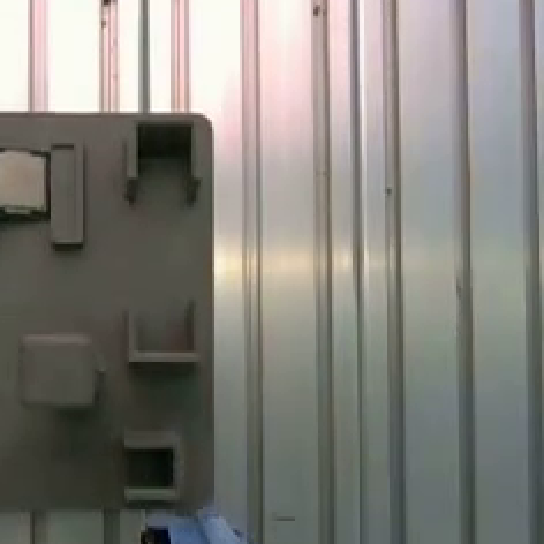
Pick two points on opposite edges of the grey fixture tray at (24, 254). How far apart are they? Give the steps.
Physical size ≈ 21.4 cm
Edges: (21, 116), (21, 508)
Apparent size = 508 - 116 = 392 px
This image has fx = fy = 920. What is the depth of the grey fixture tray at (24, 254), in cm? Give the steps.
Depth = focal length · physical size / apparent size = 920 · 21.4 / 392 = 50.2 cm
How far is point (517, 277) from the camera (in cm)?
51.6
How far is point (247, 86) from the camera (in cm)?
51.8
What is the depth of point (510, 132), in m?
0.519
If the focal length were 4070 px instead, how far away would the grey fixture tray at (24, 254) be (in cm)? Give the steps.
Depth = focal length · physical size / apparent size = 4070 · 21.4 / 392 = 222.2 cm
